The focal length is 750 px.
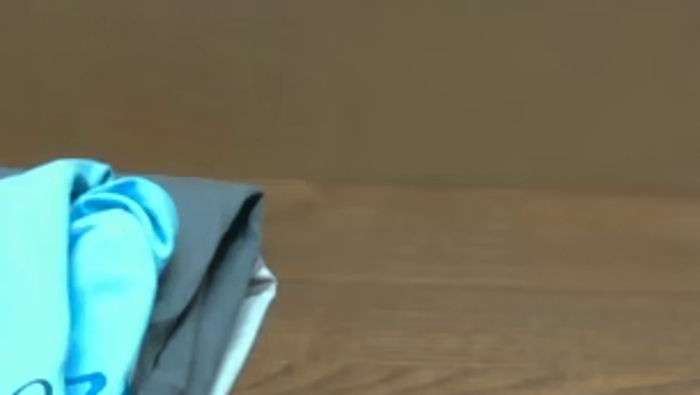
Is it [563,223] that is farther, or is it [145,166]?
[145,166]

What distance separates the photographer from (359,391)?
374mm

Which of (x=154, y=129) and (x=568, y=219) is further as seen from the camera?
(x=154, y=129)

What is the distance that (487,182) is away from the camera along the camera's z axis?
2.025 feet

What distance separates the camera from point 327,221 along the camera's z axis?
0.553m

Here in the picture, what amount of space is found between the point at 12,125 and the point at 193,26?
0.571ft

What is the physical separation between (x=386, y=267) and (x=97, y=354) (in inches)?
9.57

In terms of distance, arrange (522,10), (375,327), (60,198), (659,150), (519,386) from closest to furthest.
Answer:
1. (60,198)
2. (519,386)
3. (375,327)
4. (522,10)
5. (659,150)

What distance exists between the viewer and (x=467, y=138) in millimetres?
600

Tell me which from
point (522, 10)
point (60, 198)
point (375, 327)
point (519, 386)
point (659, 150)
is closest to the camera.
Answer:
point (60, 198)

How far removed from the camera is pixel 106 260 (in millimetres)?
307

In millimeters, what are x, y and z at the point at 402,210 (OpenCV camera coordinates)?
(41, 11, 573)

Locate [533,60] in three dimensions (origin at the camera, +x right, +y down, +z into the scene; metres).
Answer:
(0.139, -0.102, 0.570)

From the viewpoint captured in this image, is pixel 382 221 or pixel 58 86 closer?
pixel 382 221

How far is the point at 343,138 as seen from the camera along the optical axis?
1.986 feet

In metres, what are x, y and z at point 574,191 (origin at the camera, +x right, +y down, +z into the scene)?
(0.186, -0.004, 0.611)

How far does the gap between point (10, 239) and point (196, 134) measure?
1.050 feet

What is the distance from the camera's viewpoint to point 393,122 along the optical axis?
59.7 centimetres

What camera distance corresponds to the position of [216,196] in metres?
0.406

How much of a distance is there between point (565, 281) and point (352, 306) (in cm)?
14.3

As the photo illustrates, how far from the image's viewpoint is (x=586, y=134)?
59.4 cm

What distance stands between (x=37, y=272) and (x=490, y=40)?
38.6 cm

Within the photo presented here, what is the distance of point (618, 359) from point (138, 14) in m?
0.411
